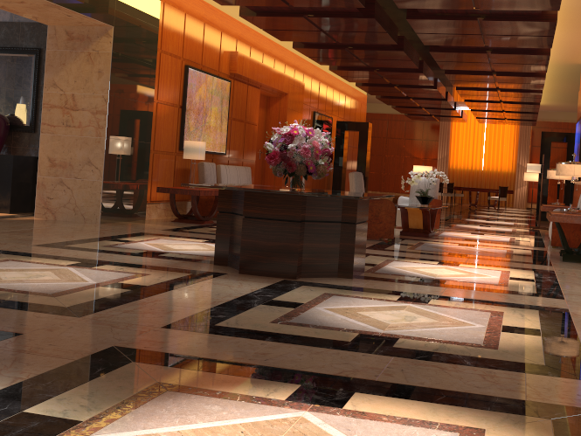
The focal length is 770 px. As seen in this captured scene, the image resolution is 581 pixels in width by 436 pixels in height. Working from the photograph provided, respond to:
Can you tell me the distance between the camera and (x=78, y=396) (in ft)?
10.0

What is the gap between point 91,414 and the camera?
112 inches

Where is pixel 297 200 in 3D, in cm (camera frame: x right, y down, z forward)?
(6, -15, 656)

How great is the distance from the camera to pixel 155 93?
12205 millimetres

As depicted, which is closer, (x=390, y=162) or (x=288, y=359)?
(x=288, y=359)

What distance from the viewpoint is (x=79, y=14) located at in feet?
32.7

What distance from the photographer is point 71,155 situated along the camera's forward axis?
433 inches

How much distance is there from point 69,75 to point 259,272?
18.7ft

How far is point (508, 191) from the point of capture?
2829 centimetres

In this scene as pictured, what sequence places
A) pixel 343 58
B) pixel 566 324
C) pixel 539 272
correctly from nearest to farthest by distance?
1. pixel 566 324
2. pixel 539 272
3. pixel 343 58

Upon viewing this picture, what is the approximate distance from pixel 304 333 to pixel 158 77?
861 centimetres

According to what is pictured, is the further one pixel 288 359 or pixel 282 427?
pixel 288 359

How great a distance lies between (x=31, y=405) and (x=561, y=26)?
14.4 metres

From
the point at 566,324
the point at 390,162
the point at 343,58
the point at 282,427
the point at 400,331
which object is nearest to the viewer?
the point at 282,427

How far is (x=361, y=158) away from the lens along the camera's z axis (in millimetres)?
22696

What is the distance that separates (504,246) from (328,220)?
5.49 metres

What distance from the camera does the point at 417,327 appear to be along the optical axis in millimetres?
4827

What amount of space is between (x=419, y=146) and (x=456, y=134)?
169cm

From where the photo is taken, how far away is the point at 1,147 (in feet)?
40.3

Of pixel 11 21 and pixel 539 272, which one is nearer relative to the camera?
pixel 539 272

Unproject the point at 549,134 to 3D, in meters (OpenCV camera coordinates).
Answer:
(7.23, -2.33, 21.11)

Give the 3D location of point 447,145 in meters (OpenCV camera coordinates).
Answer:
(6.82, -3.14, 33.16)

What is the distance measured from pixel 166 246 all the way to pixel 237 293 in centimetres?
298
